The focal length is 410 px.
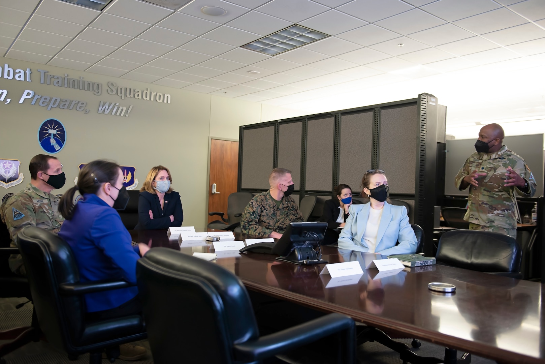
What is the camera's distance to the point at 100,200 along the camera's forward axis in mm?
1854

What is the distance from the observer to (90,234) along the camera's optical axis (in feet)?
5.62

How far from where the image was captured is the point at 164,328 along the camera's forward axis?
108 centimetres

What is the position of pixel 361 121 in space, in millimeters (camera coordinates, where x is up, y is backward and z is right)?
(714, -4883, 1055)

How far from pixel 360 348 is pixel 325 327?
6.14 feet

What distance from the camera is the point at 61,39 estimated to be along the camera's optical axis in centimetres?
520

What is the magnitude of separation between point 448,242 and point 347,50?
3523 millimetres

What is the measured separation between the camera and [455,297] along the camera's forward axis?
142 centimetres

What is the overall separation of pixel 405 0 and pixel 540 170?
9.39 ft

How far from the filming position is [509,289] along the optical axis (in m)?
1.58

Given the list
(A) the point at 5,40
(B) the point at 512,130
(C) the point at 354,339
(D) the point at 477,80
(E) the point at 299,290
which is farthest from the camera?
(B) the point at 512,130

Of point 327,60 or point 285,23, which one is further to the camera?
point 327,60

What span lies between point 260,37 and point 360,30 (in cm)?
117

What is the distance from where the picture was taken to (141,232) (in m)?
3.18

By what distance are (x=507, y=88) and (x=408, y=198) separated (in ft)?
13.9

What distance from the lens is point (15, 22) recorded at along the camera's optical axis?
184 inches

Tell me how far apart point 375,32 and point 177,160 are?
14.3ft

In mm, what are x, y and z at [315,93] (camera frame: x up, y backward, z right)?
(1667, -7773, 807)

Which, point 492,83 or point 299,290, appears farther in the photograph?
point 492,83

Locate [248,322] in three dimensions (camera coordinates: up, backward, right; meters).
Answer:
(-0.31, -0.92, -0.05)

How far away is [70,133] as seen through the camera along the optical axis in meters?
6.45

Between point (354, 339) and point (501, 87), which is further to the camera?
point (501, 87)

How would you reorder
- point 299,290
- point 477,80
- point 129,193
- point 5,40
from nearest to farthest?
point 299,290 < point 129,193 < point 5,40 < point 477,80
